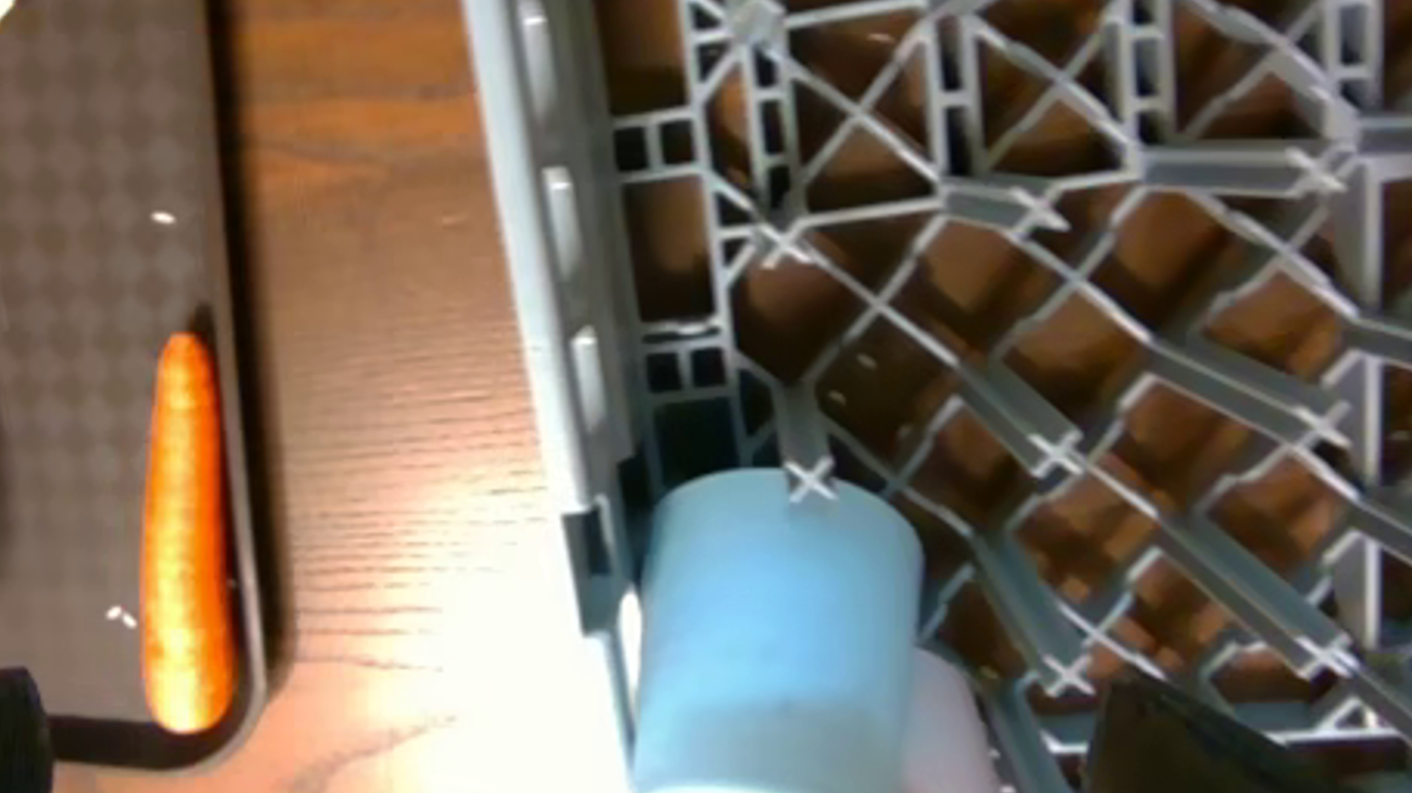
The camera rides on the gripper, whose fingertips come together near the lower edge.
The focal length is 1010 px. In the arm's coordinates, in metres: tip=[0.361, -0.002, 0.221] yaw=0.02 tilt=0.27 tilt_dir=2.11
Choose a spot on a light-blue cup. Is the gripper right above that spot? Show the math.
Light-blue cup: at (772, 673)
Going straight down, the gripper lands at: (681, 366)
Error right in the image ≈ 0.026 m
Error up in the image ≈ -0.056 m
Image right, in the arm's axes = (cos(yaw), sin(yaw)) = (cos(0.02), sin(0.02)) = (1.000, 0.020)
Image up, in the arm's axes = (-sin(yaw), cos(yaw)) = (-0.020, 1.000)
Move = error right × image right + error up × image up = 0.026 × (1.000, 0.020) + (-0.056) × (-0.020, 1.000) = (0.027, -0.055) m
New position = tip + move = (0.361, -0.002) + (0.027, -0.055) = (0.388, -0.057) m
Distance to move = √(0.027² + (-0.055)²) = 0.061 m
Lined up (within 0.02 m)? 0.061 ≥ 0.02, so no
